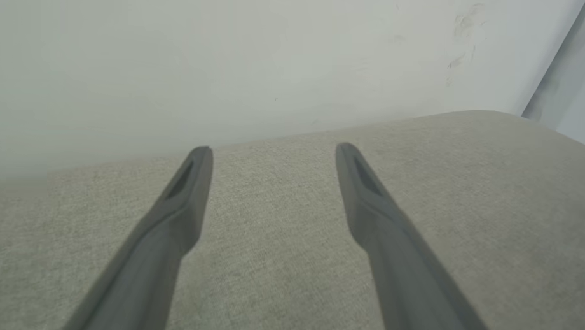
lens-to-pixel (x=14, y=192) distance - 0.222 meters
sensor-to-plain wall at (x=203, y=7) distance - 0.358 meters
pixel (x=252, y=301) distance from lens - 0.168 meters
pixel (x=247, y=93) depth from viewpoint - 0.454 meters
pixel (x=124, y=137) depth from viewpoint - 0.401 meters
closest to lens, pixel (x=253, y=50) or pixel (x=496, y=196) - pixel (x=496, y=196)
